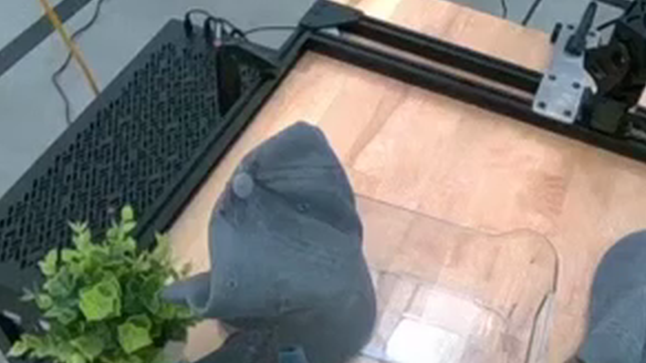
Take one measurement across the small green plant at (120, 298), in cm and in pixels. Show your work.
Real span ~ 11.0 cm
Edge pixels: (36, 267), (194, 326)
Span in the image = sqrt((194 - 36)**2 + (326 - 267)**2) = 169 px
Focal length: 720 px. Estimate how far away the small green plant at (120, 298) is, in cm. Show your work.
Distance = focal length * real span / span in the image = 720 * 11.0 / 169 = 46.9 cm
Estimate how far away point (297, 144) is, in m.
0.53
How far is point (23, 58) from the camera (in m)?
2.01
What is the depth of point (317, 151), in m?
0.53
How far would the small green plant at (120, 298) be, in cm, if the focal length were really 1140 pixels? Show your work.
Distance = focal length * real span / span in the image = 1140 * 11.0 / 169 = 74.2 cm
